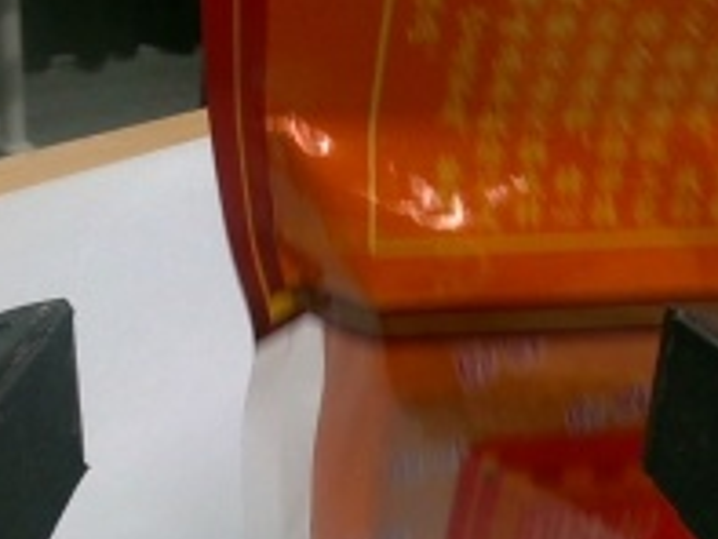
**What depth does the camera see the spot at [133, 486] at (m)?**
0.28 metres

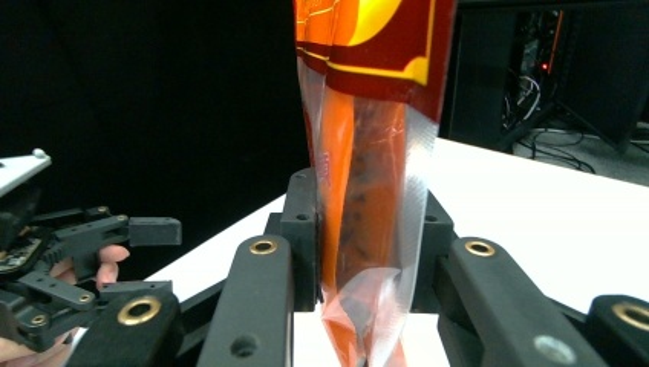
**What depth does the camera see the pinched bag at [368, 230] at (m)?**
0.07 metres

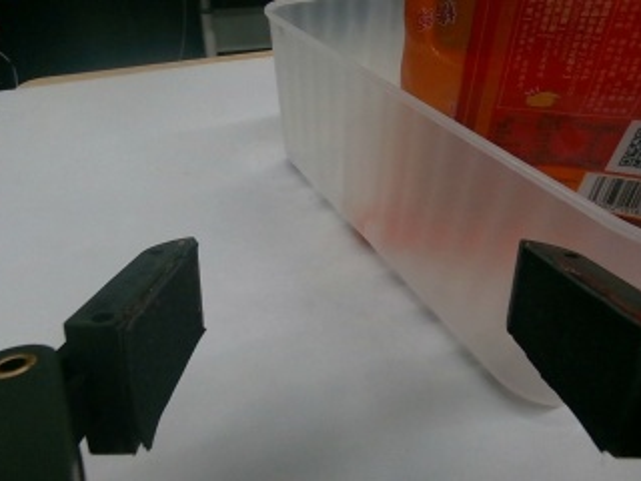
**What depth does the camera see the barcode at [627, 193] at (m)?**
0.20 metres

